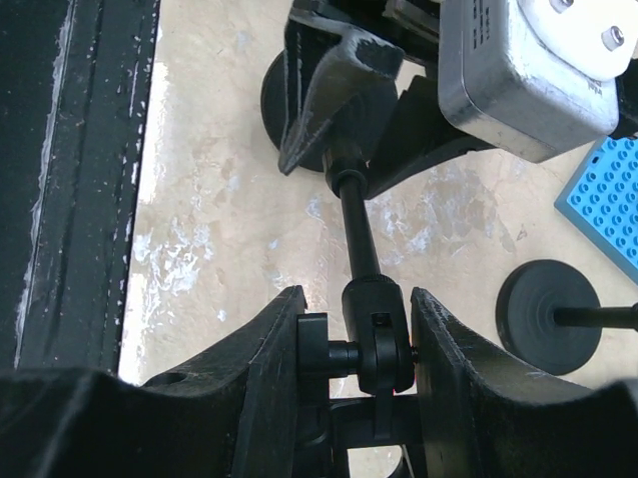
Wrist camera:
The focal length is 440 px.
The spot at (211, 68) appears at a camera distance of 15.2 in.
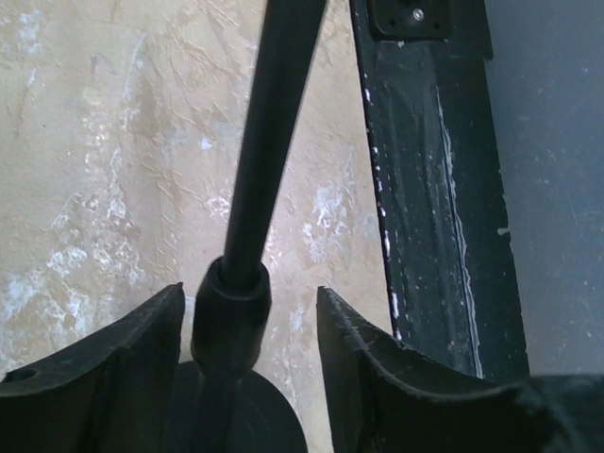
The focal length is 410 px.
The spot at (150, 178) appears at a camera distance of 10.0 in.
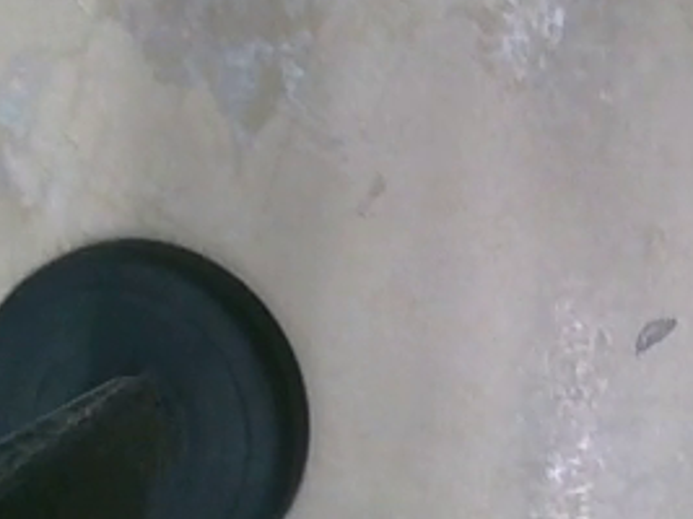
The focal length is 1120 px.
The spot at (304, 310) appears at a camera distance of 13.6 in.
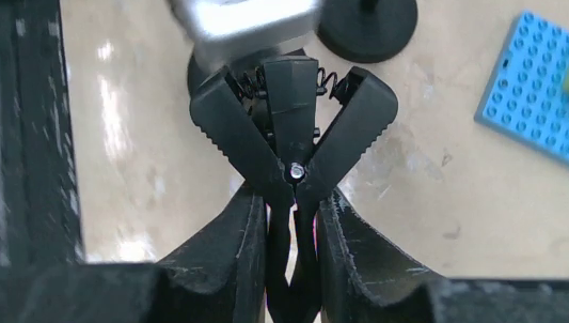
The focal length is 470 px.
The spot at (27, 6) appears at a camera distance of 17.5 in.
